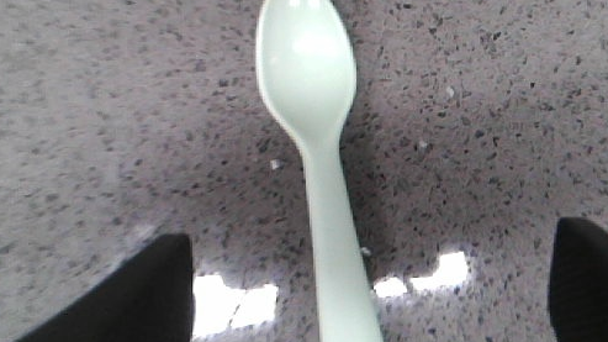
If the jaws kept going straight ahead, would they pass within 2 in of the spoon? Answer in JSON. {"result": true}
